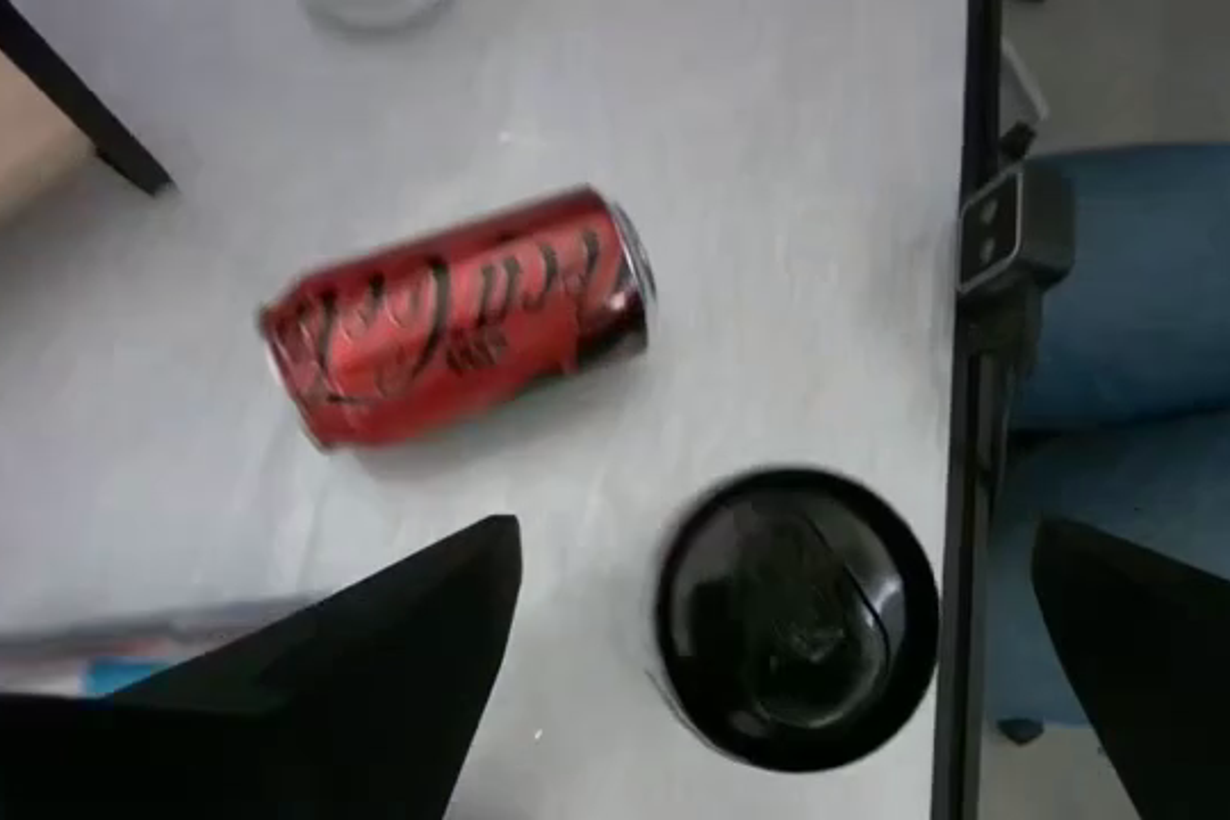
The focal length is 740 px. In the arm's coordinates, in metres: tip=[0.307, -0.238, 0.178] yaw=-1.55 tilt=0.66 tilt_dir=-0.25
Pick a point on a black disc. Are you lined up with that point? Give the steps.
Black disc: pixel (800, 616)
Where the gripper would land if it went straight down: (723, 564)
Gap right in the picture ~ 0.014 m
Gap up in the picture ~ -0.009 m
Picture right, in the arm's axes = (cos(yaw), sin(yaw)) = (cos(-1.55), sin(-1.55)) = (0.021, -1.000)
Picture up, in the arm's axes = (-sin(yaw), cos(yaw)) = (1.000, 0.021)
Move = gap right * picture right + gap up * picture up = 0.014 * (0.021, -1.000) + (-0.009) * (1.000, 0.021) = (-0.009, -0.014) m
Goal = tip + move = (0.307, -0.238) + (-0.009, -0.014) = (0.298, -0.252) m
Distance to move = sqrt((-0.009)**2 + (-0.014)**2) = 0.017 m
Lined up (within 0.02 m)? 0.017 < 0.02, so yes
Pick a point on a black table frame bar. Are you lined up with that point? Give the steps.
Black table frame bar: pixel (969, 456)
Where the gripper would land if it went straight down: (723, 564)
Gap right in the picture ~ 0.140 m
Gap up in the picture ~ 0.059 m
Picture right, in the arm's axes = (cos(yaw), sin(yaw)) = (cos(-1.55), sin(-1.55)) = (0.021, -1.000)
Picture up, in the arm's axes = (-sin(yaw), cos(yaw)) = (1.000, 0.021)
Move = gap right * picture right + gap up * picture up = 0.140 * (0.021, -1.000) + 0.059 * (1.000, 0.021) = (0.062, -0.139) m
Goal = tip + move = (0.307, -0.238) + (0.062, -0.139) = (0.369, -0.377) m
Distance to move = sqrt(0.062**2 + (-0.139)**2) = 0.152 m
Lined up (within 0.02 m)? 0.152 >= 0.02, so no
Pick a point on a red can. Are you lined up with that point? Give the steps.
Red can: pixel (461, 320)
Where the gripper would land if it went straight down: (723, 564)
Gap right in the picture ~ -0.063 m
Gap up in the picture ~ 0.080 m
Picture right, in the arm's axes = (cos(yaw), sin(yaw)) = (cos(-1.55), sin(-1.55)) = (0.021, -1.000)
Picture up, in the arm's axes = (-sin(yaw), cos(yaw)) = (1.000, 0.021)
Move = gap right * picture right + gap up * picture up = -0.063 * (0.021, -1.000) + 0.080 * (1.000, 0.021) = (0.079, 0.065) m
Goal = tip + move = (0.307, -0.238) + (0.079, 0.065) = (0.386, -0.173) m
Distance to move = sqrt(0.079**2 + 0.065**2) = 0.102 m
Lined up (within 0.02 m)? 0.102 >= 0.02, so no
